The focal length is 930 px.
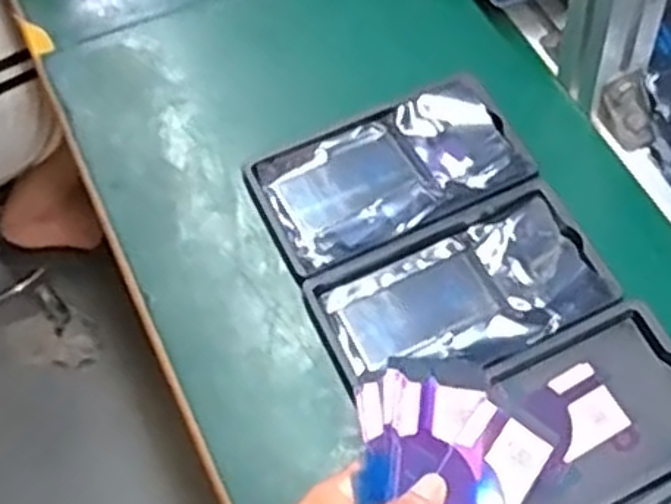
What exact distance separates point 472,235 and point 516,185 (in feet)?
0.14

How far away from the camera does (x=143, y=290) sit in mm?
551

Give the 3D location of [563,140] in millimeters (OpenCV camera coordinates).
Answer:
(152, -75, 609)

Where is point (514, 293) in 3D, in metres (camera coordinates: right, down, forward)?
(0.102, 0.023, 0.519)

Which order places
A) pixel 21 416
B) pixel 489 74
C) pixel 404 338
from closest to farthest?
pixel 404 338 < pixel 489 74 < pixel 21 416

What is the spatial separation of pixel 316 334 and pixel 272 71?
19.3cm

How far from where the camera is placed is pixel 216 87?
619 millimetres

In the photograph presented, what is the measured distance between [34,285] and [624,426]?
3.292 ft

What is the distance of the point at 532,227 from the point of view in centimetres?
53.6

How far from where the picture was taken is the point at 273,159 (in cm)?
57.3

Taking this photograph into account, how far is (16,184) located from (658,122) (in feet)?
2.90

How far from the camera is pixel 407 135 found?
1.896 feet

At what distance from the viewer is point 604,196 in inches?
22.87

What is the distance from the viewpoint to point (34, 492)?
1244 mm

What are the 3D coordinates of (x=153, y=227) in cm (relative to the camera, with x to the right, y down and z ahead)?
(-10.7, -1.5, 57.2)

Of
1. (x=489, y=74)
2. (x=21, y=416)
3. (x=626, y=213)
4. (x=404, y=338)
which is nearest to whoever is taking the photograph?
(x=404, y=338)

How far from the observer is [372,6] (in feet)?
2.13

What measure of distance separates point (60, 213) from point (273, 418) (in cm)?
81.9

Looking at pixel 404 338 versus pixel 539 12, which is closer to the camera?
pixel 404 338

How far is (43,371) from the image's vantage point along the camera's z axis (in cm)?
130.4

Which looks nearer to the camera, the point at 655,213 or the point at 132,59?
the point at 655,213

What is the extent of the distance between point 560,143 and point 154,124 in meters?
0.26

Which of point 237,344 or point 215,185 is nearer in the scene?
point 237,344
